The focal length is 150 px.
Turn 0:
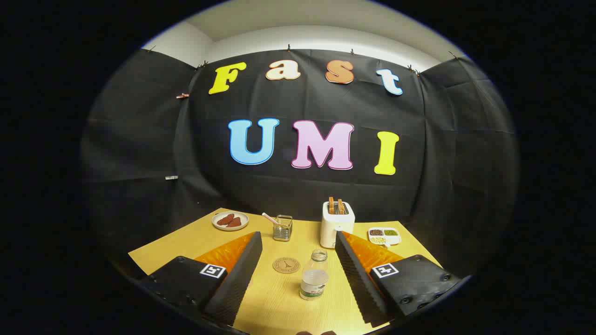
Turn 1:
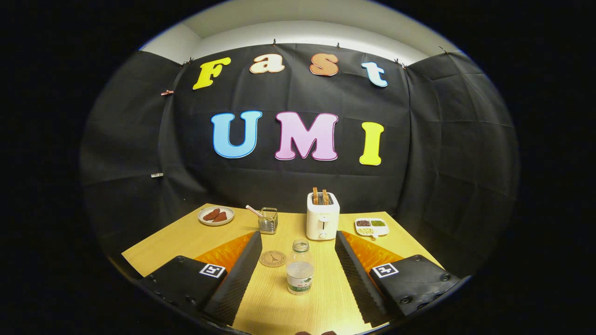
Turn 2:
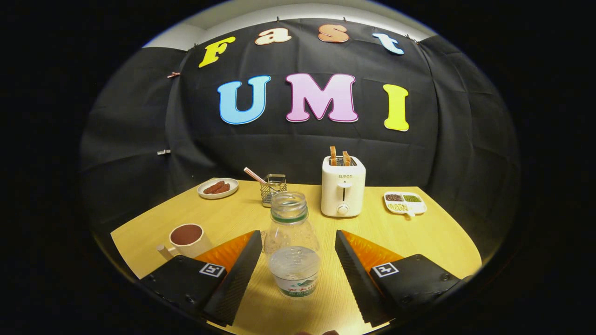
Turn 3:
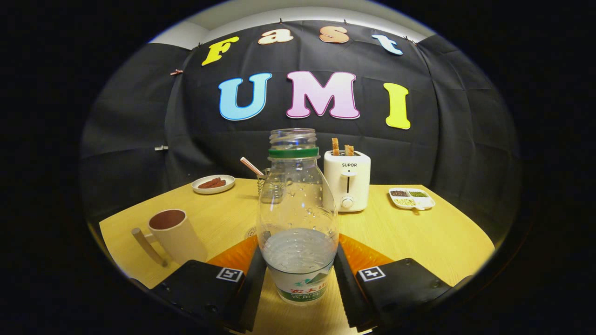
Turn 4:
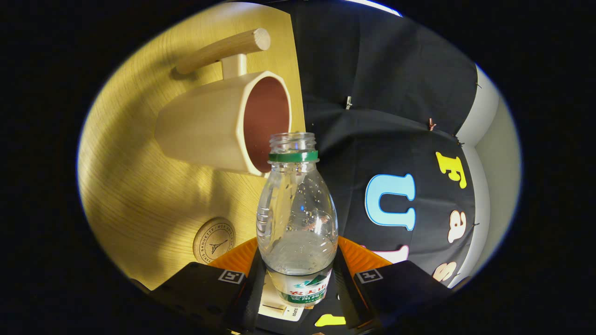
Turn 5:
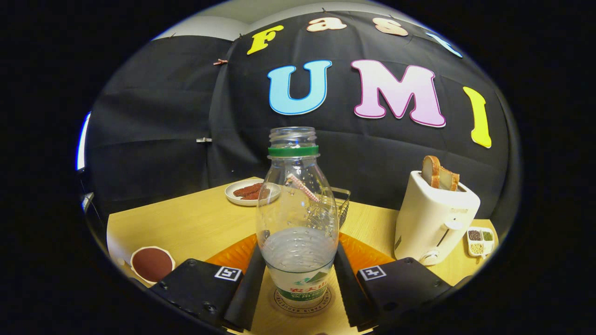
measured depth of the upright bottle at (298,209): 88mm
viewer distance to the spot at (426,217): 145mm
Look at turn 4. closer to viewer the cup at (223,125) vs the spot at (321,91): the cup at (223,125)
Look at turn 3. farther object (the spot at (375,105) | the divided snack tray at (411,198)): the spot at (375,105)
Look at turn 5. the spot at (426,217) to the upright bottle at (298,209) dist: 185mm
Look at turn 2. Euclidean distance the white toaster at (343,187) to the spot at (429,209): 354mm
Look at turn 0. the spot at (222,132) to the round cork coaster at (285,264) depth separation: 440mm
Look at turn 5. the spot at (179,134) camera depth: 737mm
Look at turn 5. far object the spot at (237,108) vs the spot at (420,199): the spot at (237,108)
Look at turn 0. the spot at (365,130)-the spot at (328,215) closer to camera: the spot at (328,215)
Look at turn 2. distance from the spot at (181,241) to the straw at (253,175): 305mm
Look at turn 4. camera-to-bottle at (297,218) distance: 89mm
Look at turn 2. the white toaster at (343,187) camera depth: 372mm
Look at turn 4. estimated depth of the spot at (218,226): 227mm
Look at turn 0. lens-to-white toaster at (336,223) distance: 510mm
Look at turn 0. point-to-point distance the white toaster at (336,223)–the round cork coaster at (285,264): 246mm
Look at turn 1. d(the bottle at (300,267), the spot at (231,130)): 843mm
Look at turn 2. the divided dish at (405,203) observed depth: 423mm
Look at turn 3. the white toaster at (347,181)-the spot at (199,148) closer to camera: the white toaster at (347,181)
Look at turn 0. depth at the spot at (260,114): 829mm
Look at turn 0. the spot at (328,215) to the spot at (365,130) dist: 600mm
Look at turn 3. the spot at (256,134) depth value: 696mm
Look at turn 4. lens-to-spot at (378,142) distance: 798mm
